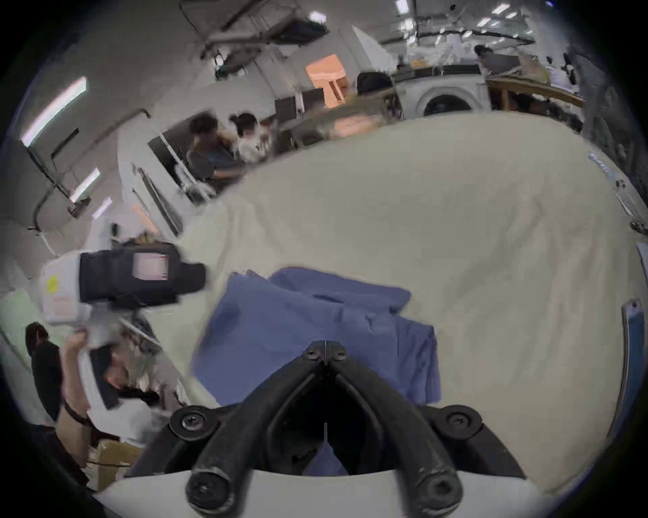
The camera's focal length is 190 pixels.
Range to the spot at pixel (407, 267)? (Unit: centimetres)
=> 19.5 centimetres
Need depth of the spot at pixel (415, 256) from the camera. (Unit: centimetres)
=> 19.9 centimetres
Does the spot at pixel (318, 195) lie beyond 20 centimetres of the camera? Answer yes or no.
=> yes
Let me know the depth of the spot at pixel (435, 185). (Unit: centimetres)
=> 26.9 centimetres
